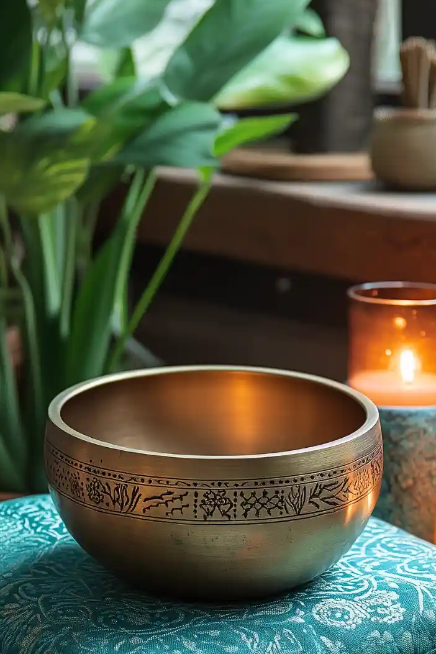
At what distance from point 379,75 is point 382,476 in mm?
886

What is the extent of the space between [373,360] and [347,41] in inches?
22.5

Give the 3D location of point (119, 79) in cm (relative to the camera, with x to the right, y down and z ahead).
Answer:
(-10, -25, 125)

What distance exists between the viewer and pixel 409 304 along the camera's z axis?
105cm

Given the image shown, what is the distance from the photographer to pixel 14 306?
4.52ft

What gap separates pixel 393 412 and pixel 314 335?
22.0 inches

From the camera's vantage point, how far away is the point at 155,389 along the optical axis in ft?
2.91

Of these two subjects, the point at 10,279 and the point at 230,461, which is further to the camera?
the point at 10,279

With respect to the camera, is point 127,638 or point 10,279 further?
point 10,279

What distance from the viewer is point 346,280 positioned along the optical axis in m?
1.50

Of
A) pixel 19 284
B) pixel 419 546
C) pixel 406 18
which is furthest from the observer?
pixel 406 18

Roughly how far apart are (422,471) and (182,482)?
1.27ft

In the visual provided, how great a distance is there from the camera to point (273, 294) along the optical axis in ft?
5.32

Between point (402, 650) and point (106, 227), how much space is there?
1141mm

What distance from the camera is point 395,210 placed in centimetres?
125

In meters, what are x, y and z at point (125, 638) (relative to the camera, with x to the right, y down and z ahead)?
(-0.05, 0.18, 0.69)

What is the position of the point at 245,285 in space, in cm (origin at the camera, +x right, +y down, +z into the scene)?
(4, -6, 166)

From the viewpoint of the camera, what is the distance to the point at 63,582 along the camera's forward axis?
764 millimetres

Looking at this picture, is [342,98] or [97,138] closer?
[97,138]

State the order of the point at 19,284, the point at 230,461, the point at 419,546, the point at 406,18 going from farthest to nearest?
the point at 406,18, the point at 19,284, the point at 419,546, the point at 230,461

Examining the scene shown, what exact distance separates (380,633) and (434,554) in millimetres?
104

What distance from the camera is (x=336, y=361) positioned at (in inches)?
60.6

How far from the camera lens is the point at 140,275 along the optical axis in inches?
70.4
